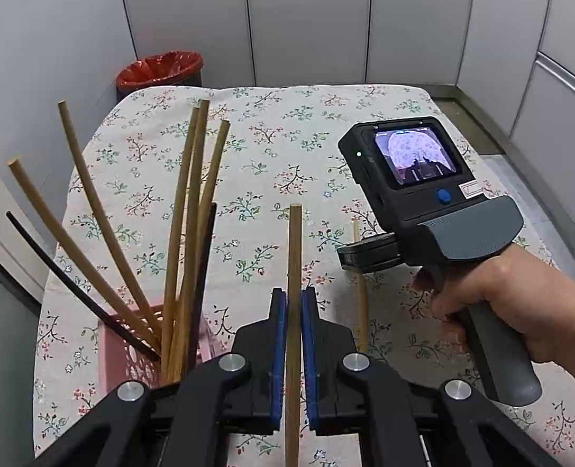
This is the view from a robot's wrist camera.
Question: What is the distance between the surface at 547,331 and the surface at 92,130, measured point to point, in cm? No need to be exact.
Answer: 86 centimeters

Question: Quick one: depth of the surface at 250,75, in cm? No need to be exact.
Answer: 101 centimeters

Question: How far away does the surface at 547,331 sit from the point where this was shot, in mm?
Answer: 124 millimeters

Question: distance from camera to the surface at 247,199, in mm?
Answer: 389 millimeters

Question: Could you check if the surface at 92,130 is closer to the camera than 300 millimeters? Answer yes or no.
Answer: No

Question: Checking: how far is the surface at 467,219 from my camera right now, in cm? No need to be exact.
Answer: 15 centimeters

